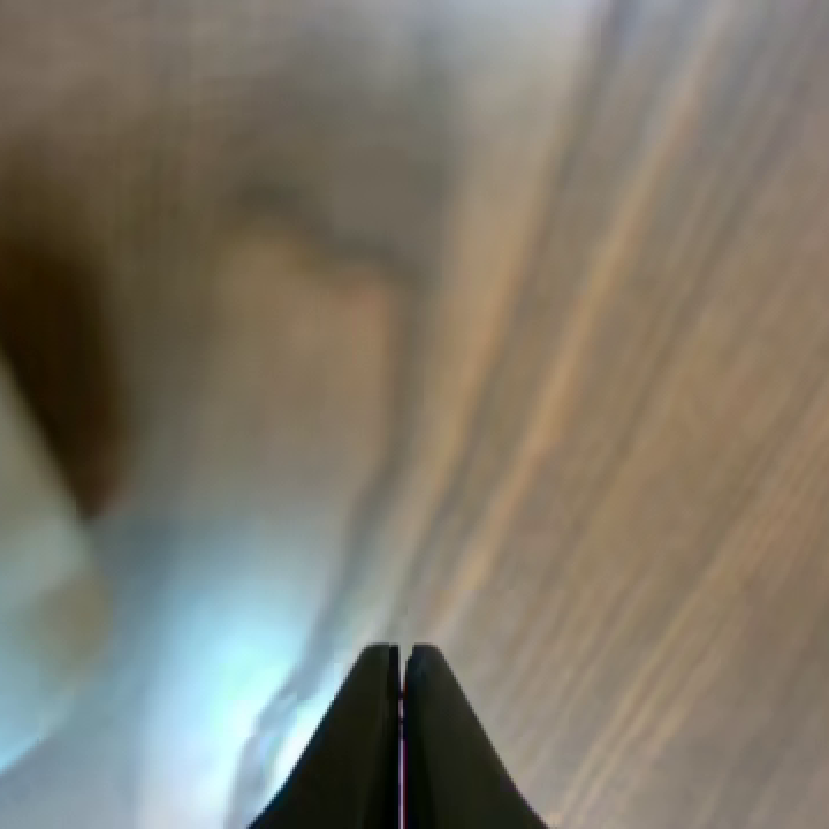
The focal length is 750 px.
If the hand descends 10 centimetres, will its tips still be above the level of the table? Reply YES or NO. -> NO
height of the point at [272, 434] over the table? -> approximately 0.0 centimetres
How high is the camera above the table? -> approximately 14.7 centimetres
